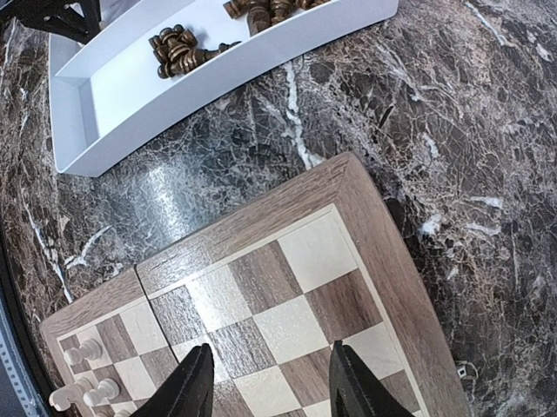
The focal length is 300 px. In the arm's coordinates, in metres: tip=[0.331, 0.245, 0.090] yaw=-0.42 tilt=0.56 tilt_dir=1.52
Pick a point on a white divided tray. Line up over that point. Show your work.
White divided tray: at (110, 102)
Going straight down, the gripper lands at: (294, 319)
Gap right in the image ≈ -0.151 m
Gap up in the image ≈ 0.150 m
Image right, in the arm's axes = (cos(yaw), sin(yaw)) = (cos(-0.42), sin(-0.42)) = (0.913, -0.408)
Image up, in the arm's axes = (-sin(yaw), cos(yaw)) = (0.408, 0.913)
Move = gap right · image right + gap up · image up = -0.151 · (0.913, -0.408) + 0.150 · (0.408, 0.913) = (-0.077, 0.199) m
Goal = tip + move = (0.331, 0.245) + (-0.077, 0.199) = (0.254, 0.444) m
Distance to move = √((-0.077)² + 0.199²) = 0.213 m
Lined up before the move (within 0.02 m)? 0.213 ≥ 0.02, so no
